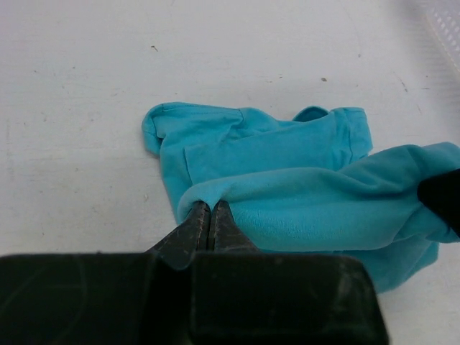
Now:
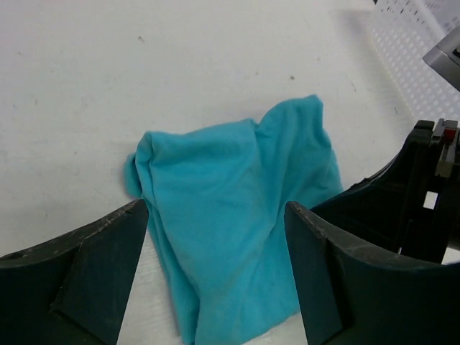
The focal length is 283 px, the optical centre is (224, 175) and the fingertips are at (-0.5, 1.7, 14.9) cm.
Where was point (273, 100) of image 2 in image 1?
[298, 106]
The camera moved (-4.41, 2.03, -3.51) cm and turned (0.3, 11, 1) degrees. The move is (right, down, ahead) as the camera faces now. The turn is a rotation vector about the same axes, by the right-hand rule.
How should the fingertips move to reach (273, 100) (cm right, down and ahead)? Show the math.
Same point in image 1: (298, 106)
Lens distortion: small
Without the rotation = (298, 106) rotated by (-0.3, -11, -1) degrees = (241, 109)
Disparity in x = 241 − 273 = -32 px
Pixels from centre = 241 − 224 = 17 px
Depth = (focal length × move right − pixels from centre × move ahead) ÷ disparity = (283 × (-4.41) − 17 × (-3.51)) ÷ (-32) = (-1248.03 − (-59.67)) ÷ (-32) = -1188.36 ÷ (-32) = 37.1 cm
Right of the camera = (x − centre x) × depth ÷ focal length = (273 − 224) × 37.1 ÷ 283 = 6.4 cm
Down from the camera = (y − centre y) × depth ÷ focal length = (100 − 175) × 37.1 ÷ 283 = -9.8 cm
From the fingertips = (right, down, depth) − fingertips = (6.4, -9.8, 37.1) − (-0.5, 1.7, 14.9) = (6.9, -11.5, 22.2) cm
Would the fingertips close on that exact spot? no
